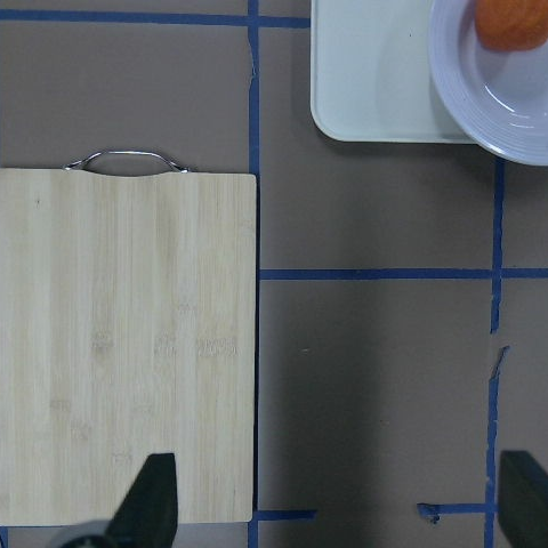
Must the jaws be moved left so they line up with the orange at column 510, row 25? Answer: nope
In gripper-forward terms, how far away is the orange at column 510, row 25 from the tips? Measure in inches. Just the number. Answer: 12.6
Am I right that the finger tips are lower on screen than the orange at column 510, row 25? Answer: yep
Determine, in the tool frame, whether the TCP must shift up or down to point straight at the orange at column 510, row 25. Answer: up
